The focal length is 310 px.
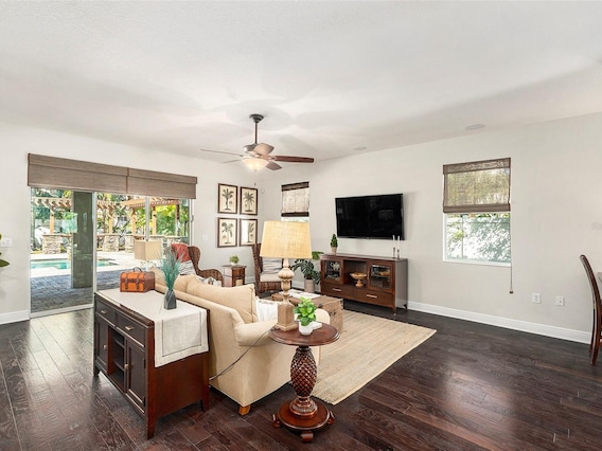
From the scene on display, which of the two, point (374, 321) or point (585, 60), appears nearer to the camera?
point (585, 60)

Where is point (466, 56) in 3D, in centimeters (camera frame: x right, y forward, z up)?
(136, 260, 139)

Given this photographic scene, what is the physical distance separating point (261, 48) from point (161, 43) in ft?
2.51

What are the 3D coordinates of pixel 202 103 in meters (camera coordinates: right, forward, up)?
(-1.12, 3.49, 1.39)

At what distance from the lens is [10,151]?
167 inches

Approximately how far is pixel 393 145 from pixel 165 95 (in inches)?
146

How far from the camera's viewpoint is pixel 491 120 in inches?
162

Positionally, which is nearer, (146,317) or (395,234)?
(146,317)

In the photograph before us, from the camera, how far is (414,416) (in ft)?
7.68

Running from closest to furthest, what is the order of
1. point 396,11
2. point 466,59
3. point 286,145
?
1. point 396,11
2. point 466,59
3. point 286,145

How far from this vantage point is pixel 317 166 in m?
6.64

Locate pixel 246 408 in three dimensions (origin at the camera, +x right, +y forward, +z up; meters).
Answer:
(-0.41, 2.30, -1.36)

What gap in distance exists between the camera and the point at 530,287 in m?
4.30

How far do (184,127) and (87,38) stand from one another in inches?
82.4

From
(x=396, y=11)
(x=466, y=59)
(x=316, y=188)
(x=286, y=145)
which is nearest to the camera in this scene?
(x=396, y=11)

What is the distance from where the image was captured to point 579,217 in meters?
3.98

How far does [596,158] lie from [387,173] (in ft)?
8.80

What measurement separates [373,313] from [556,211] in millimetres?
2821

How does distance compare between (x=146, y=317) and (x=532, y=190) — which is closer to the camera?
(x=146, y=317)

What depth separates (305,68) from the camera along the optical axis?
275 cm

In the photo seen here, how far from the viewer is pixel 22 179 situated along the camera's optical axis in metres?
4.34

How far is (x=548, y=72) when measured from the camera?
2879 millimetres

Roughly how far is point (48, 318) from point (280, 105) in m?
4.54
